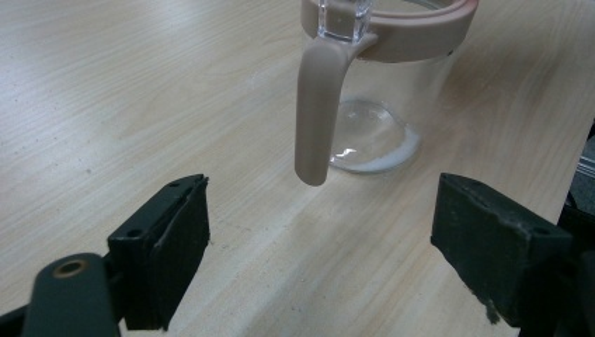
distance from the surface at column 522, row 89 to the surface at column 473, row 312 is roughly twenty centimetres
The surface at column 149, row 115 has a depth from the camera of twenty-two centimetres.
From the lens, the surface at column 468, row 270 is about eight centimetres away.
